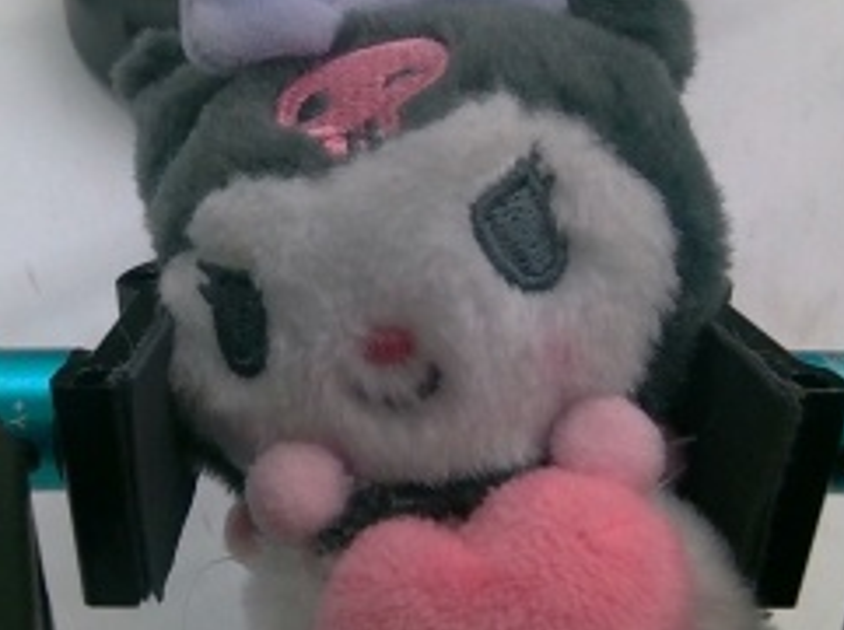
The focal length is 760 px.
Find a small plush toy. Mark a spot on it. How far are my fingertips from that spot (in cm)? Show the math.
Where the fingertips would meet: at (411, 351), depth ≈ 11.4 cm
Small plush toy: at (432, 194), depth ≈ 8.0 cm
Ahead = object depth − fingertip depth = 8.0 − 11.4 = -3.4 cm
Right of the fingertips ≈ -0.1 cm
Down from the fingertips ≈ -1.9 cm
Total distance = √(ahead² + right² + down²) = √((-3.4)² + (-0.1)² + (-1.9)²) = 3.9 cm
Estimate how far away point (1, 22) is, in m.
0.277
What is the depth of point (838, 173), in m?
0.294
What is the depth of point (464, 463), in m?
0.081
